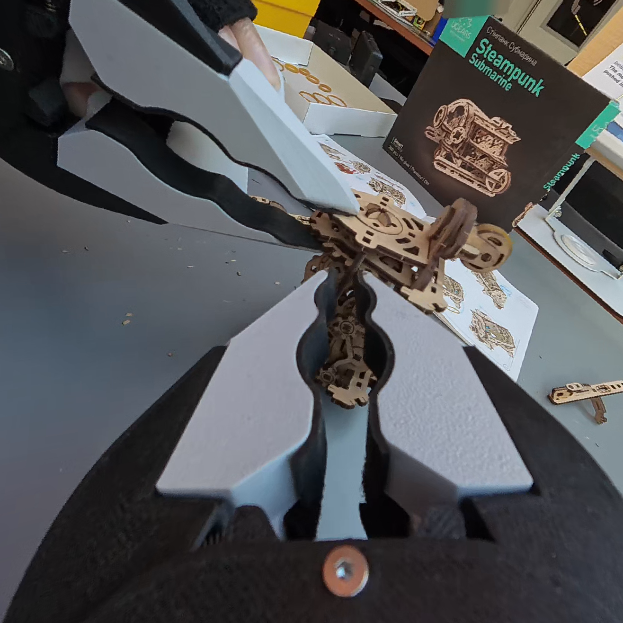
Less than 1.5 inches from the camera: is that where point column 295, row 394 is? Reply YES or NO.
NO
Under 20 inches from the camera, point column 416, row 210? Reply YES or NO.
YES
Report the point-to-point distance between point column 20, row 57 and point column 537, row 490.
~6.6 inches
